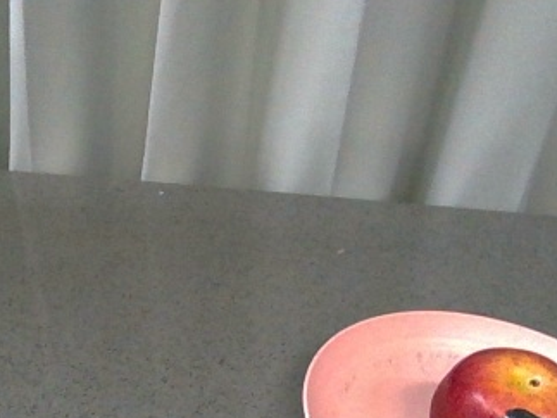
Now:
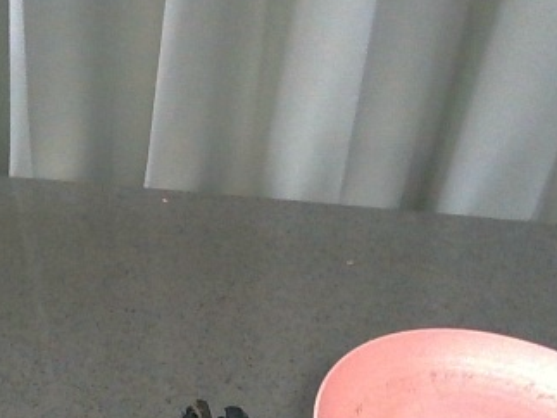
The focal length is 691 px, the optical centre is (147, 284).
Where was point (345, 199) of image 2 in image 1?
[337, 191]
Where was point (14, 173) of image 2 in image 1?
[14, 167]
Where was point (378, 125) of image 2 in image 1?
[368, 118]
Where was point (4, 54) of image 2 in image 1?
[4, 50]
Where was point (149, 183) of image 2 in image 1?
[146, 177]
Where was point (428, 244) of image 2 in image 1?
[417, 234]
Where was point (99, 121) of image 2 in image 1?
[96, 116]
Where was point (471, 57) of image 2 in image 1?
[458, 52]
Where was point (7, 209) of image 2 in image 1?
[7, 202]
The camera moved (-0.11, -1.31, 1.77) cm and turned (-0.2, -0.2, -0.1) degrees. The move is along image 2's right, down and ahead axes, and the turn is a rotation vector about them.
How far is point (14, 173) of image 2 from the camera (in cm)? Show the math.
Match in image 1: (14, 167)
Lens distortion: small
Without the rotation = (14, 167) rotated by (0.2, 0.2, 0.1) degrees = (17, 164)
Disparity in y = 164 - 173 = -9 px, too small to triangulate
Depth by eye ≈ 76.1 cm
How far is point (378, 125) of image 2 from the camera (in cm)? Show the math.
Match in image 1: (368, 118)
Lens distortion: small
Without the rotation = (368, 118) rotated by (0.2, 0.2, 0.1) degrees = (371, 116)
Disparity in y = 116 - 125 = -9 px, too small to triangulate
Depth by eye ≈ 66.6 cm
